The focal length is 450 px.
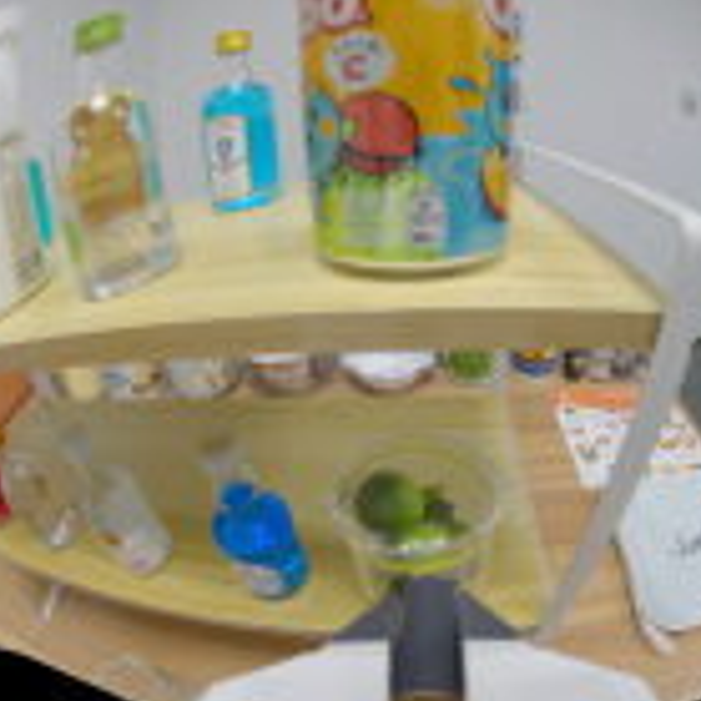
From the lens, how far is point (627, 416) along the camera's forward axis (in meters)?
0.512

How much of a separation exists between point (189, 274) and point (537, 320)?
0.101 metres

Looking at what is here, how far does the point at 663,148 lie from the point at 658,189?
0.210 m

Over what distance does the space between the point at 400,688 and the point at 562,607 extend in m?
0.105

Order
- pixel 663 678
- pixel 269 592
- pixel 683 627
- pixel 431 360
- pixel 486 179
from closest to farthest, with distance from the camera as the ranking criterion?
1. pixel 486 179
2. pixel 269 592
3. pixel 663 678
4. pixel 683 627
5. pixel 431 360

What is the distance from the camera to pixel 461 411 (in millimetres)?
324

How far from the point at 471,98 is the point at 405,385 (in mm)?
535

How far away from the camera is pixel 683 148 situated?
146.2 centimetres

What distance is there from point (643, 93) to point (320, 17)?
212.6 centimetres

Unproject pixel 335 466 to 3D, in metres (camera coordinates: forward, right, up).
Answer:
(0.288, -0.011, -0.077)

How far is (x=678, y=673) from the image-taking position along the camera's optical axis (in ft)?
0.702

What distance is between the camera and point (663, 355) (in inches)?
3.35

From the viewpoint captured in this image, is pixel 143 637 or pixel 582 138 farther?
pixel 582 138

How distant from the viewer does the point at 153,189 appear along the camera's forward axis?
4.75 inches

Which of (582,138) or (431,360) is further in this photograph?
(582,138)

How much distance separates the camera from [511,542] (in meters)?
0.217

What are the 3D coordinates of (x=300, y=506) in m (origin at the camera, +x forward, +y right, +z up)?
(0.259, -0.033, -0.095)

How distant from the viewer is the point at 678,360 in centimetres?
8.4

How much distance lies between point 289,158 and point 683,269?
194.2 centimetres

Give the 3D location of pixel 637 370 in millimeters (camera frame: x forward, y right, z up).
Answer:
(562, 428, -24)

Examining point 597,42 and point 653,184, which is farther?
point 653,184

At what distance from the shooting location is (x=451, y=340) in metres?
0.095

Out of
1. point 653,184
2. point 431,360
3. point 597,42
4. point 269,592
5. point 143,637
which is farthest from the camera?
point 653,184
